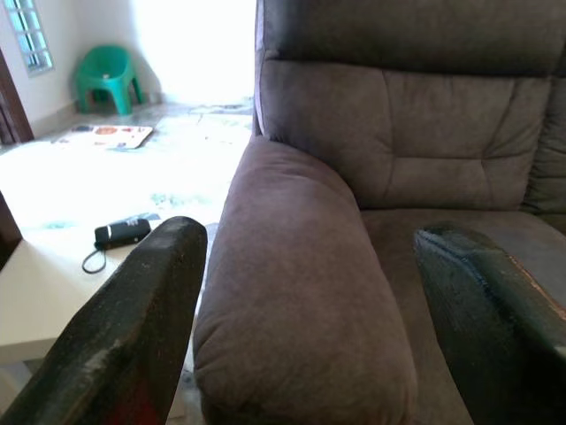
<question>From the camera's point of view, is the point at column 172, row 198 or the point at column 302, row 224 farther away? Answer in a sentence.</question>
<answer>Of the two, the point at column 302, row 224 and the point at column 172, row 198, the farther is the point at column 172, row 198.</answer>
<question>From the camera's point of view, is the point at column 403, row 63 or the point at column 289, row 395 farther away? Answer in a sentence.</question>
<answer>Of the two, the point at column 289, row 395 and the point at column 403, row 63, the farther is the point at column 403, row 63.</answer>
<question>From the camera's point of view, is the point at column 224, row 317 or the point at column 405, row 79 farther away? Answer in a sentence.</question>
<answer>Of the two, the point at column 405, row 79 and the point at column 224, row 317, the farther is the point at column 405, row 79.</answer>
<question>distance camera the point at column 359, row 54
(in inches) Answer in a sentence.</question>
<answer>The picture puts the point at column 359, row 54 at a depth of 31.7 in.</answer>
